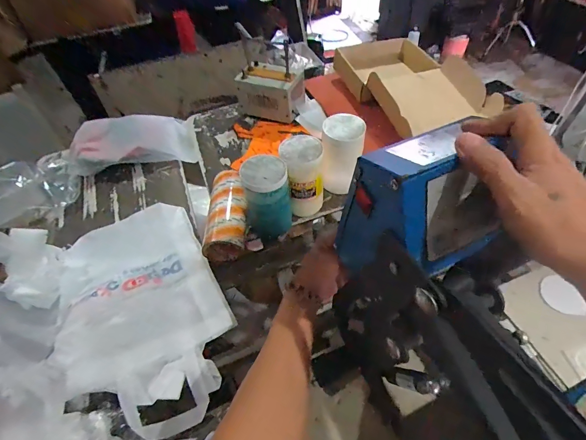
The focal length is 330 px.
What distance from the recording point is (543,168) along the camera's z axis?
0.230 metres

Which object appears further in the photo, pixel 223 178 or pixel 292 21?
pixel 292 21

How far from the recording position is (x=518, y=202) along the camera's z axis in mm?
219

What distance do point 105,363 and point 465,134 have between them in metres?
0.611

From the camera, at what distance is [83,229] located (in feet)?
2.719

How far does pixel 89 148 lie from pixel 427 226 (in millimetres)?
910

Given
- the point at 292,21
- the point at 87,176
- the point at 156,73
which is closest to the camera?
the point at 87,176

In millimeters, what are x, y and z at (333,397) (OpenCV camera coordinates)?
(67, 290, 539)

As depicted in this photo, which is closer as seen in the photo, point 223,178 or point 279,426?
point 279,426

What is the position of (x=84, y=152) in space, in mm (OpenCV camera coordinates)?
(-546, -177, 865)

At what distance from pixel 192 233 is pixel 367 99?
62.2 cm

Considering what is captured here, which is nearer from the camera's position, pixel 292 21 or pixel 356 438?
pixel 356 438

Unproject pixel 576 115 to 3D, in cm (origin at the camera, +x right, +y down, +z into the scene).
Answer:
(77.7, -28.7, 90.5)

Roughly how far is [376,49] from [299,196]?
0.652 metres

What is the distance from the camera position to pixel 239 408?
370 mm

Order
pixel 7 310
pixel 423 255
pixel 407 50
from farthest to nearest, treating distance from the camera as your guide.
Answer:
pixel 407 50 → pixel 7 310 → pixel 423 255

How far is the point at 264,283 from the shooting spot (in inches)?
30.06

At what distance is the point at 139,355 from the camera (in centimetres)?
56.9

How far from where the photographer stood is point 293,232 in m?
0.761

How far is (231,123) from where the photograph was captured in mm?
1019

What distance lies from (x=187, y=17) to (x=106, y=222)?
4.099 feet

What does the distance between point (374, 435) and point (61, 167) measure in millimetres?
999

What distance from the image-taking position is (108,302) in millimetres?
618
